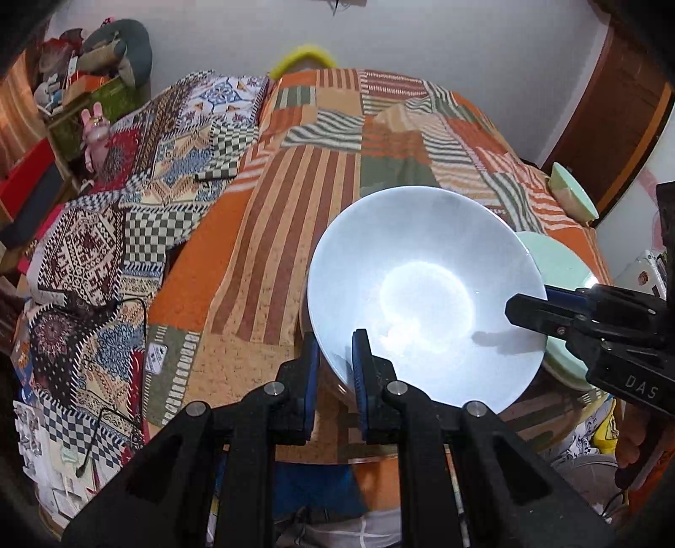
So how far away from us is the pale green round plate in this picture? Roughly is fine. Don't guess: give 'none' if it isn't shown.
~23 cm.
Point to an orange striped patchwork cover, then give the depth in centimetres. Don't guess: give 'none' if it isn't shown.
<295, 211>, 27 cm
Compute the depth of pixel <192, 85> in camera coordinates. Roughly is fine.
~49 cm.
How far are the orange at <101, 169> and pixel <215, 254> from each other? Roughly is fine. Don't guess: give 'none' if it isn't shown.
none
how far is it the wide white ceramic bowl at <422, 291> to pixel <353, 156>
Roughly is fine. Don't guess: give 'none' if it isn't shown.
~25 cm.
